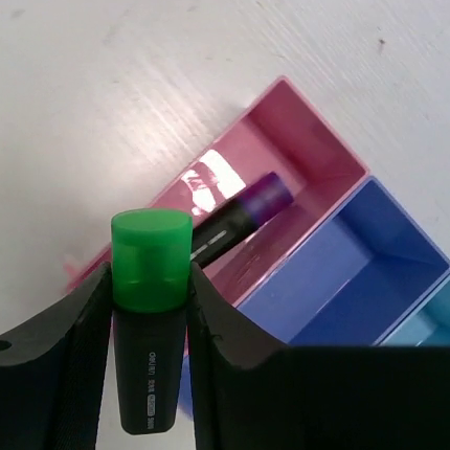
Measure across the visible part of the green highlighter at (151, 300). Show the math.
True size ≈ 8.0 cm
Edges: (151, 209), (151, 432)
Size in the image = 432 - 209 = 223 px
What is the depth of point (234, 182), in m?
0.294
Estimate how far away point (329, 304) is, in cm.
30.3
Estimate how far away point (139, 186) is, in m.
0.293
